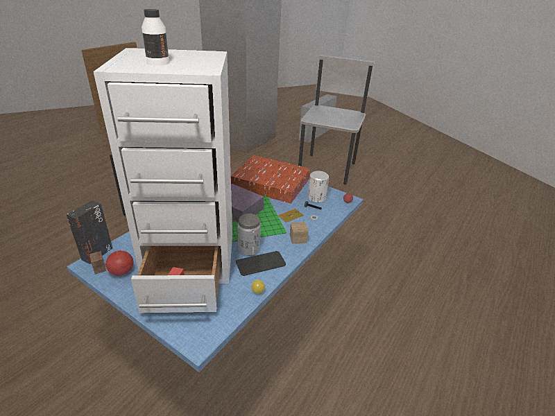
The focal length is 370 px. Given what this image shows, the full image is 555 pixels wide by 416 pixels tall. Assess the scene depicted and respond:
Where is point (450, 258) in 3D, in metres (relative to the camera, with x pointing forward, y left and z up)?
(2.232, -1.044, -0.308)

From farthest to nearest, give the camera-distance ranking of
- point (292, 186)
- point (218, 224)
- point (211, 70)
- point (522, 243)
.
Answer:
point (522, 243), point (292, 186), point (218, 224), point (211, 70)

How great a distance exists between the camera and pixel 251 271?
113.5cm

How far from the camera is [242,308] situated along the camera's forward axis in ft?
3.36

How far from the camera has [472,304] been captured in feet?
6.37

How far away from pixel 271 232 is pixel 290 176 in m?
0.33

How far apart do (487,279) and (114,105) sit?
6.946 feet

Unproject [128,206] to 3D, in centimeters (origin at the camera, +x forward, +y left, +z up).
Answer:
(92.6, 37.2, 0.4)

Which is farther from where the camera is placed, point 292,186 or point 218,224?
point 292,186

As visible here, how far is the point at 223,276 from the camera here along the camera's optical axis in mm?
1079

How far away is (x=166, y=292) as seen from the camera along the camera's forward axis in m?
0.93

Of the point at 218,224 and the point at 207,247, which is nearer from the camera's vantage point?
the point at 218,224

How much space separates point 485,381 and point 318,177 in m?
1.14

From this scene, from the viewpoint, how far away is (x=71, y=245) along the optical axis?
7.163 ft

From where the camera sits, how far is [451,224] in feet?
8.29

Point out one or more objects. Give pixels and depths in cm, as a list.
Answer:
- ball [258, 286]: 104.8 cm
- can [318, 186]: 144.1 cm
- cube [298, 233]: 124.4 cm
- bottle [155, 39]: 77.7 cm

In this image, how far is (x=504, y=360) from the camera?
1.67m

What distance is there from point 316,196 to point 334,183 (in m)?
1.50
